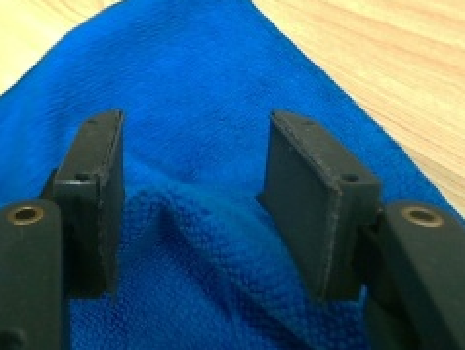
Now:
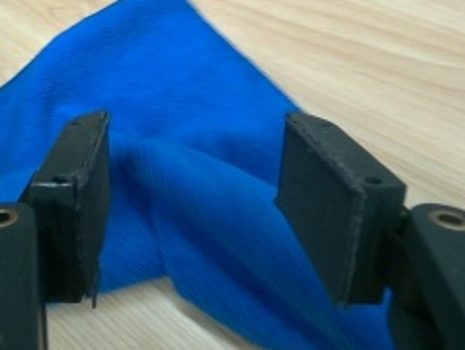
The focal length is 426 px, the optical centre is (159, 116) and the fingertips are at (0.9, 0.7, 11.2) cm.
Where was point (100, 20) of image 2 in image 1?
[126, 11]
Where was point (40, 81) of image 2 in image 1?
[48, 94]
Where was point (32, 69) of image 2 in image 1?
[38, 75]
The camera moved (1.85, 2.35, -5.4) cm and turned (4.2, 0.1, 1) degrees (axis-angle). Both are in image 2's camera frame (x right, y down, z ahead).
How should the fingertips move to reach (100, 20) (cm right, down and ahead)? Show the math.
Same point in image 1: (126, 11)
Lens distortion: small
With the camera's turn undone = (126, 11) rotated by (-4.2, -0.1, -1) degrees = (124, 44)
Shift in x = 124 - 100 = 24 px
Pixels from centre = 124 - 159 = -35 px
Depth = (focal length × move right - pixels from centre × move ahead) / shift = (426 × 1.85 - (-35) × (-5.4)) / 24 = (788.1 - 189) / 24 = 599.1 / 24 = 25.0 cm
Right of the camera = (x - centre x) × depth / focal length = (100 - 159) × 25.0 / 426 = -3.5 cm
Down from the camera = (y - centre y) × depth / focal length = (20 - 116) × 25.0 / 426 = -5.6 cm
Offset = (right, down, depth) - fingertips = (-3.5, -5.6, 25.0) - (0.9, 0.7, 11.2) = (-4.4, -6.3, 13.8) cm
Between the fingers? no
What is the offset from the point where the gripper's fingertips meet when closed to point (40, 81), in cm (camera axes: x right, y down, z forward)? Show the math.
Same point in image 1: (48, 94)
Lens distortion: small
With the camera's turn undone = (48, 94) rotated by (-4.2, -0.1, -1) degrees = (47, 127)
Shift in y = 127 - 81 = 46 px
Pixels from centre = 127 - 116 = 11 px
Depth = (focal length × move down - pixels from centre × move ahead) / shift = (426 × 2.35 - 11 × (-5.4)) / 46 = (1001.1 - (-59.4)) / 46 = 1060.5 / 46 = 23.1 cm
Right of the camera = (x - centre x) × depth / focal length = (40 - 159) × 23.1 / 426 = -6.5 cm
Down from the camera = (y - centre y) × depth / focal length = (81 - 116) × 23.1 / 426 = -1.9 cm
Offset = (right, down, depth) - fingertips = (-6.5, -1.9, 23.1) - (0.9, 0.7, 11.2) = (-7.4, -2.6, 11.9) cm
Between the fingers? no
